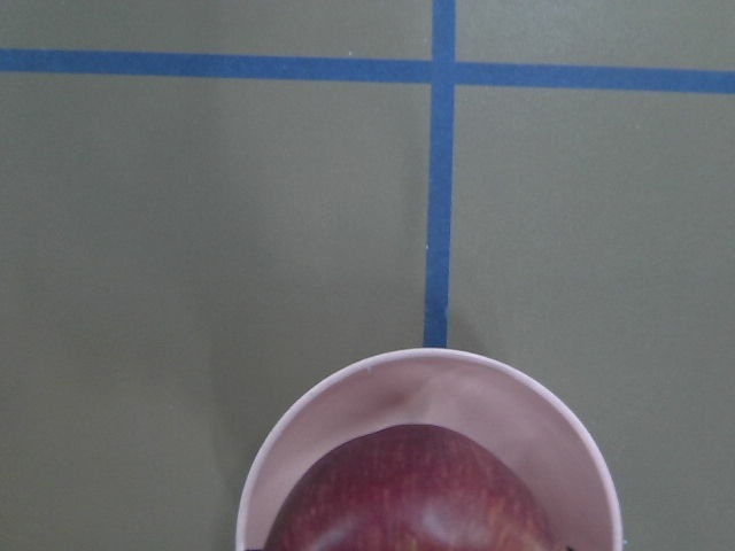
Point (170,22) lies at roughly 23 centimeters from the camera.
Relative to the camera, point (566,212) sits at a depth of 23 centimeters.
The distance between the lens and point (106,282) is 22 centimeters.
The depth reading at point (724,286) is 22 centimeters.
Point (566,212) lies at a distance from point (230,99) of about 15 centimeters.
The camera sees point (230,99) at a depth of 23 centimeters.
